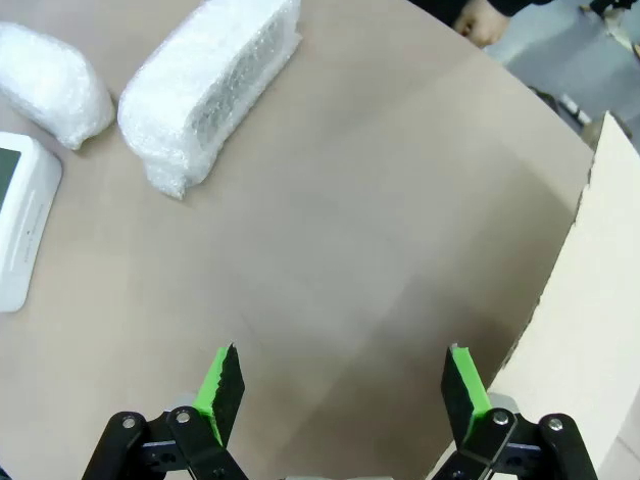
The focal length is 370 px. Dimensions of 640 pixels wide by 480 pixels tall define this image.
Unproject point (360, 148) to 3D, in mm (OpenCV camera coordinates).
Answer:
(31, -70, 276)

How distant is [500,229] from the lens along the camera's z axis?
0.902 ft

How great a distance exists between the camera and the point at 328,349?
0.246 metres

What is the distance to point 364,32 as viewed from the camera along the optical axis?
30.0 cm

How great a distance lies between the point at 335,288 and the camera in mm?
254

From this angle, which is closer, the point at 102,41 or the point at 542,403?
the point at 542,403

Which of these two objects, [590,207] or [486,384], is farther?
[486,384]

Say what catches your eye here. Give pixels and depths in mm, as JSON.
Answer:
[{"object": "cardboard box", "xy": [608, 334], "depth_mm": 145}]

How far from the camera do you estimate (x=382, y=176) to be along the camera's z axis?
273 mm

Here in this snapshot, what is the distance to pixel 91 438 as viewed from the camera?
215 mm

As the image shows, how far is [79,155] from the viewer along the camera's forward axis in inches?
10.05

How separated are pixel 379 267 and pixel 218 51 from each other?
17.9 cm

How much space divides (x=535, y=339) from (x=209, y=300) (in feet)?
0.655

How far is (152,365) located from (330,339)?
12.7 cm

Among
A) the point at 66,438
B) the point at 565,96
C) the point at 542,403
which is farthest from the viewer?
the point at 565,96

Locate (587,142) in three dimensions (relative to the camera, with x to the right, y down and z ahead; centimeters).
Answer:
(113.7, -42.4, 125.3)

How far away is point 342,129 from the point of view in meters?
0.278

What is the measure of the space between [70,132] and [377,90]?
9.56 inches
